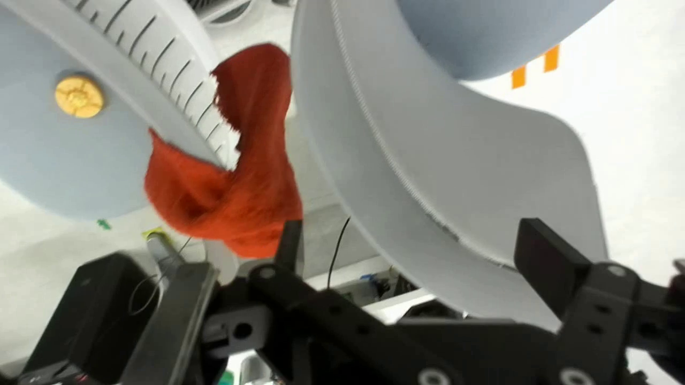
Input: Tell me the distance from the viewpoint to the point at x=78, y=305.
Output: ~51.4 inches
Input: How far is the point at x=389, y=249 from where the picture was taken?
Output: ~10.7 inches
Input: please estimate depth for the point at x=73, y=253
Output: ~58.1 inches
Input: From the point at x=78, y=305, how far is the point at x=389, y=249?
Output: ~55.7 inches
Input: Give me the depth of the point at x=372, y=121.
Output: ~10.1 inches
Input: depth from camera for the point at x=83, y=27
Output: ~9.5 inches
